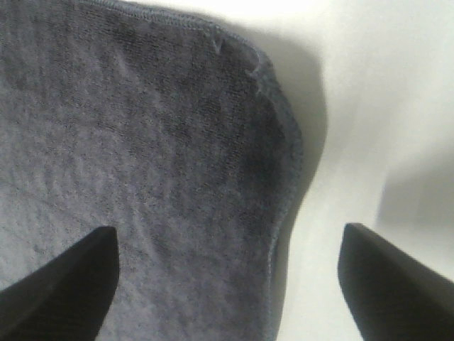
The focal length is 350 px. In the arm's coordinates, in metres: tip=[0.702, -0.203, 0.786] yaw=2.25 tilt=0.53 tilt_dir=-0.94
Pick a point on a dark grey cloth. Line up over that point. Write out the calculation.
Dark grey cloth: at (149, 126)
Spot straight below the gripper: (272, 204)
Offset right in the image ≈ -0.074 m
Offset up in the image ≈ 0.023 m
Image right, in the arm's axes = (cos(yaw), sin(yaw)) = (cos(2.25), sin(2.25)) = (-0.628, 0.778)
Image up, in the arm's axes = (-sin(yaw), cos(yaw)) = (-0.778, -0.628)
Move = offset right × image right + offset up × image up = -0.074 × (-0.628, 0.778) + 0.023 × (-0.778, -0.628) = (0.029, -0.072) m
Target = tip + move = (0.702, -0.203) + (0.029, -0.072) = (0.731, -0.275) m
Length of the move = √(0.029² + (-0.072)²) = 0.078 m
Already lined up (within 0.02 m)? 0.078 ≥ 0.02, so no
